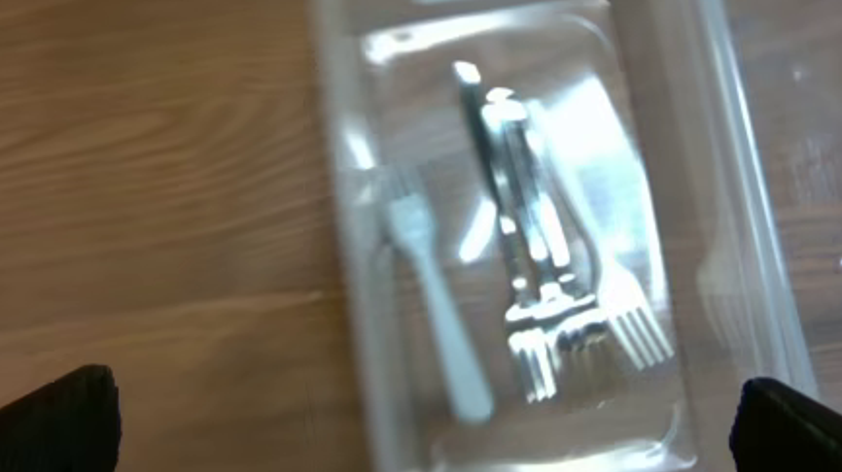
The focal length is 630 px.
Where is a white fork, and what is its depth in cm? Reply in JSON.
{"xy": [409, 210], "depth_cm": 38.0}
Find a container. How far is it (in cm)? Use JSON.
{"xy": [771, 45], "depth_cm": 39.6}
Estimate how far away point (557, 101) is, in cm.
39.4
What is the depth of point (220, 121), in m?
0.399
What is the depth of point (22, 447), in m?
0.073
